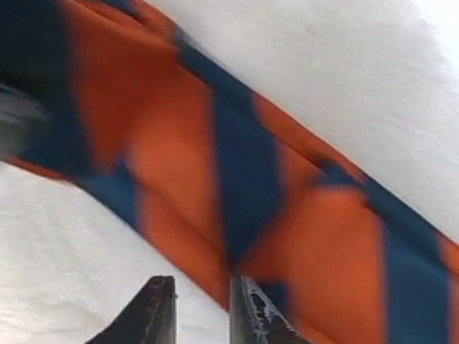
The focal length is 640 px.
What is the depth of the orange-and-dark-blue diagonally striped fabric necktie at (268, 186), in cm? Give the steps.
Physical size: about 5.6 cm
Endpoints: (201, 286), (307, 130)
Apparent size = sqrt((307 - 201)^2 + (286 - 130)^2) = 189 px
Depth = focal length * physical size / apparent size = 640 * 5.6 / 189 = 19.0 cm
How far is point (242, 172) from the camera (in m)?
0.179
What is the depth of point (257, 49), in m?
0.173
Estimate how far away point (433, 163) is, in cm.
16.8
